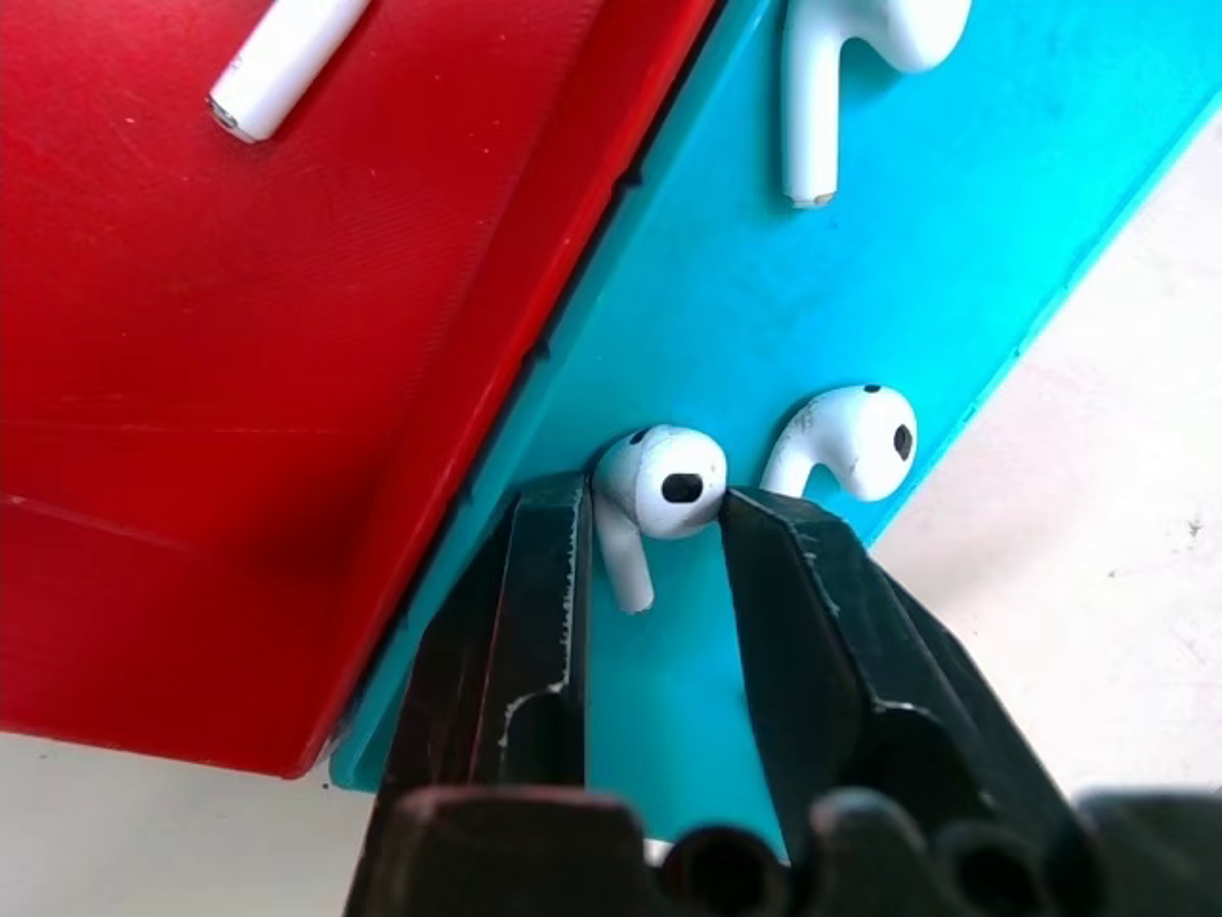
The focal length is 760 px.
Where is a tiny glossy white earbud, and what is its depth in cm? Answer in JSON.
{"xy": [854, 430], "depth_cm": 10.1}
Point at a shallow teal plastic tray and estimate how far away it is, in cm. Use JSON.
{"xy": [995, 167], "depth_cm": 9.7}
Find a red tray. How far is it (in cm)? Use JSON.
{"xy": [264, 342], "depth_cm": 9.6}
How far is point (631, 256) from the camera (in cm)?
9.0
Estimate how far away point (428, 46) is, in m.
0.085
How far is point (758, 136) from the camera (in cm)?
8.6
